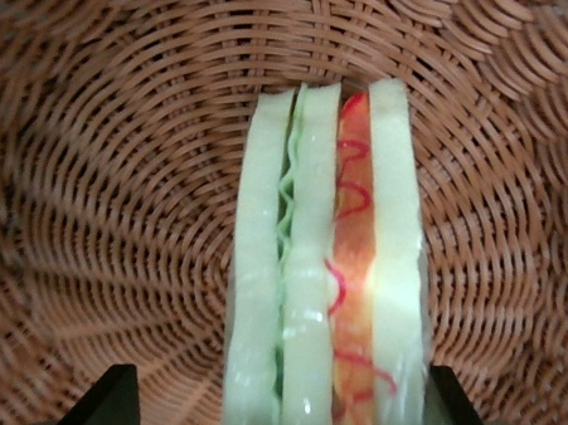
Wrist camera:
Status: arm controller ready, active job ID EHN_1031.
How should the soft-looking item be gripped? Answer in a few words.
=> Gently, without squeezing it hard.
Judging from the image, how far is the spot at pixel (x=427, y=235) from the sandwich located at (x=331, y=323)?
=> 7.7 centimetres
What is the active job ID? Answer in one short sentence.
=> The active job ID is EHN_1031.
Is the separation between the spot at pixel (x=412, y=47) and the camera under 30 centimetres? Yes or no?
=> yes
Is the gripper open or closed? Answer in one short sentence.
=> The gripper is open, with its two dark fingers spread apart.
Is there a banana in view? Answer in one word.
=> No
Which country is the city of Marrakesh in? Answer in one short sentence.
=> Marrakesh is in Morocco.
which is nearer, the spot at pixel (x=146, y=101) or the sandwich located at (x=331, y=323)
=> the sandwich located at (x=331, y=323)
